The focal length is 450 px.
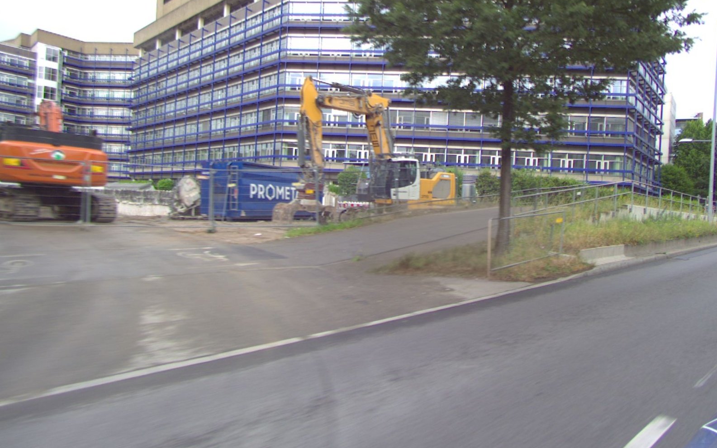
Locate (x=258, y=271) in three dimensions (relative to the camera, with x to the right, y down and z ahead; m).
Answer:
(-1.85, 0.85, 8.36)

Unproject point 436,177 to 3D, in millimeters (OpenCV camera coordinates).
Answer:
(3512, -2014, 20209)

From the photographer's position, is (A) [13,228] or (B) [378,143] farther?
(B) [378,143]

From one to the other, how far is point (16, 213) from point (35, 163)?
1803 millimetres

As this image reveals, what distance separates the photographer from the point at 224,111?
185 ft

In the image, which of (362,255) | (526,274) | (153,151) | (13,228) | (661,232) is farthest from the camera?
(153,151)

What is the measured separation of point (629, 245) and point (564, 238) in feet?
9.32

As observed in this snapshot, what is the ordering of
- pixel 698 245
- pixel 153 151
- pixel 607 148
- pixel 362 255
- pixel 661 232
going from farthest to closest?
1. pixel 153 151
2. pixel 607 148
3. pixel 698 245
4. pixel 661 232
5. pixel 362 255

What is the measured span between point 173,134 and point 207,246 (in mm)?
61626

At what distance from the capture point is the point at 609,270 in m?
10.8

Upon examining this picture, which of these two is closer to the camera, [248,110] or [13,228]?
[13,228]

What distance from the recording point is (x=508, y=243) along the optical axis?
10.9m

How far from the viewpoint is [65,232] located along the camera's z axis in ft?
40.0

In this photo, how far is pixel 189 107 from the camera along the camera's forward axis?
64.2 metres

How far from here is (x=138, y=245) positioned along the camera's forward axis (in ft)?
34.4

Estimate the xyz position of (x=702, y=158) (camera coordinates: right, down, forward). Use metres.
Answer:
(60.10, -10.95, 78.40)

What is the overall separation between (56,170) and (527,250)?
13776 mm

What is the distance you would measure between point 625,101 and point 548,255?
142ft

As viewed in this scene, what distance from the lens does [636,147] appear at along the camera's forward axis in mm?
45831

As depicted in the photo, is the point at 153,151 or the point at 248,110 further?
the point at 153,151

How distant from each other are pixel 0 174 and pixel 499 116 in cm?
1438

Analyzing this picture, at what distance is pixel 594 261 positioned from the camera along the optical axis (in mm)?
10822

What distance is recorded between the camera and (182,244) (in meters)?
11.1
